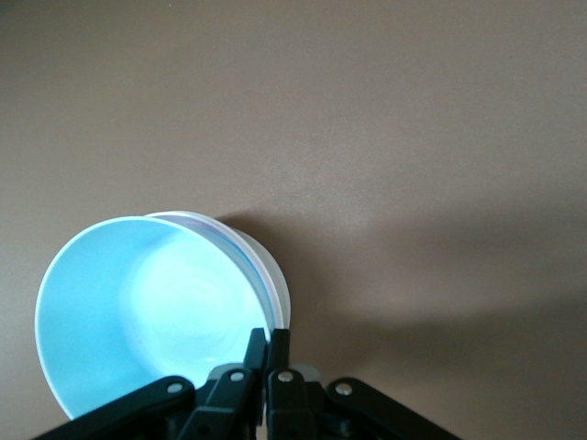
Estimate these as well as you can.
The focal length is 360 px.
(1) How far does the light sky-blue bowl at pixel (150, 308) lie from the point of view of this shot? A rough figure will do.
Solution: 20cm from the camera.
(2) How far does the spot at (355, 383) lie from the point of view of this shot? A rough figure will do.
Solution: 11cm from the camera.
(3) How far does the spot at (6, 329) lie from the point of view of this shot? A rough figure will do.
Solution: 29cm from the camera.
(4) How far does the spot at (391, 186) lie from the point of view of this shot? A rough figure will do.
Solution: 20cm from the camera.
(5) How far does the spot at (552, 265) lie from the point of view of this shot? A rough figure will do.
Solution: 18cm from the camera.
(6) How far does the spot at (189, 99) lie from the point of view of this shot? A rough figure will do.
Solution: 24cm from the camera.
